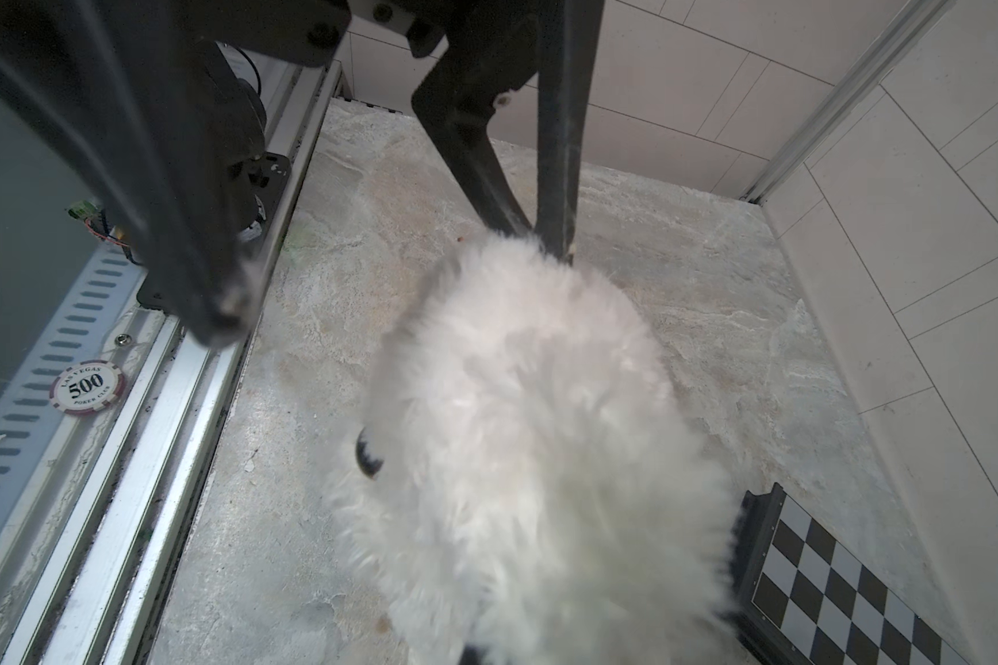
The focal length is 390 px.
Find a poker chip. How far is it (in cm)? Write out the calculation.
Position in the image: (89, 385)
Edges: (79, 364), (95, 412)
Apparent size = √((95 − 79)² + (412 − 364)²) = 51 px
Physical size ≈ 4.0 cm
Depth = focal length × physical size ÷ apparent size = 390 × 4.0 ÷ 51 = 30.6 cm
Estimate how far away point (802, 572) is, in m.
0.341
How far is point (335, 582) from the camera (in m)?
0.280
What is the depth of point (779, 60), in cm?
56.3
